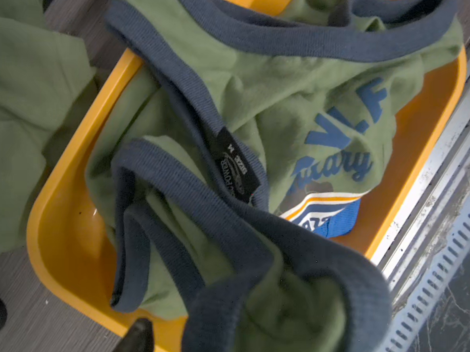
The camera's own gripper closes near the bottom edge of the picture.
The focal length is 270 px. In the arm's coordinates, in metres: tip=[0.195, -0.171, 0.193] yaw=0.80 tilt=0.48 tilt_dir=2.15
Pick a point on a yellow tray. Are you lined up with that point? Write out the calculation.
Yellow tray: at (71, 250)
Going straight down, the gripper lands at: (192, 233)
Error right in the picture ≈ -0.104 m
Error up in the picture ≈ -0.003 m
Picture right, in the arm's axes = (cos(yaw), sin(yaw)) = (cos(0.80), sin(0.80)) = (0.697, 0.717)
Picture up, in the arm's axes = (-sin(yaw), cos(yaw)) = (-0.717, 0.697)
Move = error right * picture right + error up * picture up = -0.104 * (0.697, 0.717) + (-0.003) * (-0.717, 0.697) = (-0.070, -0.077) m
New position = tip + move = (0.195, -0.171) + (-0.070, -0.077) = (0.125, -0.248) m
Length of the move = sqrt((-0.070)^2 + (-0.077)^2) = 0.104 m
Lined up (within 0.02 m)? 0.104 >= 0.02, so no
